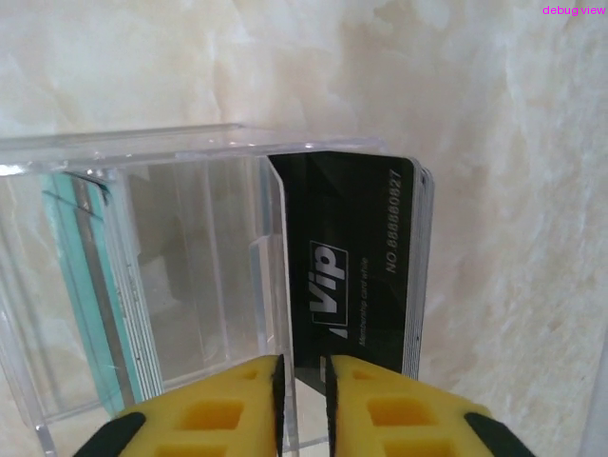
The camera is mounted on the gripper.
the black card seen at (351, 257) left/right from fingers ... right: 13 mm
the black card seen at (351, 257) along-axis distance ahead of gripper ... 22 mm
